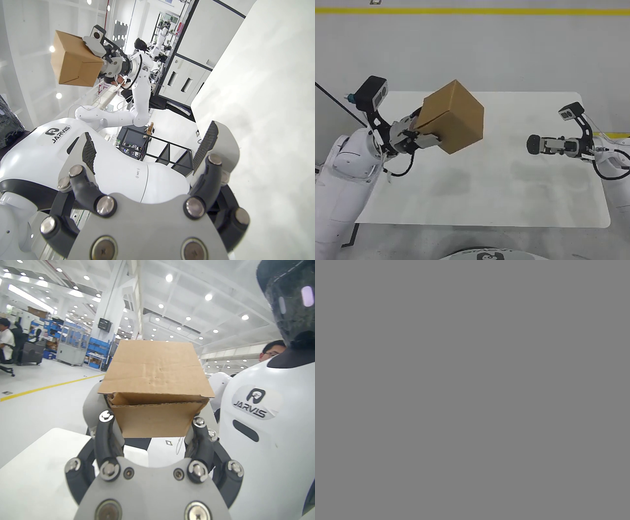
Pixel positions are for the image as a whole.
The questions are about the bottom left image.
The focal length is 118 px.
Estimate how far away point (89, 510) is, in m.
0.045
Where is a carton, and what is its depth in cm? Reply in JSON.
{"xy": [155, 375], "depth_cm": 9.2}
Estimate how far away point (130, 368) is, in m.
0.095
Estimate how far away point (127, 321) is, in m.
7.556
